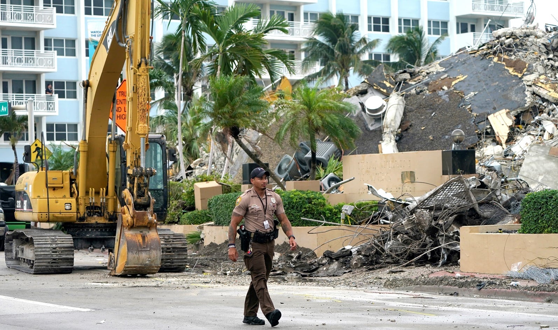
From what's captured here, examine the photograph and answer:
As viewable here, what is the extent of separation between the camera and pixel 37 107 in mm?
48094

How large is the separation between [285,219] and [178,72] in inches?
1289

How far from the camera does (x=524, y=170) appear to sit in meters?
18.8

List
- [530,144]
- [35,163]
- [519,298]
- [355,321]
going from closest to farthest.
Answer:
[355,321] → [519,298] → [35,163] → [530,144]

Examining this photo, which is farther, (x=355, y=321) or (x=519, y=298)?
(x=519, y=298)

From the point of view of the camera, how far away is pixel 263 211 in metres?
8.66

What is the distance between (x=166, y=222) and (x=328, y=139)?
6244 millimetres

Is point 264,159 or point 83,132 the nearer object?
point 83,132

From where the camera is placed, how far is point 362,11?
61344mm

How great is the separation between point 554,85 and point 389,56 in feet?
116

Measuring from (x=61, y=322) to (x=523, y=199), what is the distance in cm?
847

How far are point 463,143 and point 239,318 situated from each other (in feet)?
59.4

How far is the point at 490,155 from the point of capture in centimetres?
2341

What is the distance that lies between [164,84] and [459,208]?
24.5 meters

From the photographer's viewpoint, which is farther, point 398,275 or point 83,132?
point 83,132

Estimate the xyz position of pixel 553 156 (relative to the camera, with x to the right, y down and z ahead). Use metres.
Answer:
(7.06, -0.22, 18.56)

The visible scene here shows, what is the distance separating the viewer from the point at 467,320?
862 centimetres

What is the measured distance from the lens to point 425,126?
27.3 meters

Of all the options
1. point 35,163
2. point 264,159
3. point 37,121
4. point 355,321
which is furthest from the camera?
point 37,121

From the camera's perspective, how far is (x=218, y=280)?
14.1m

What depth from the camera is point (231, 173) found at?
99.6 ft

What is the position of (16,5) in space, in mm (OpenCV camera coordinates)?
(-17703, -10724, 48750)

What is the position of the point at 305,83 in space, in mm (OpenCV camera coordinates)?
(788, -2389, 21250)
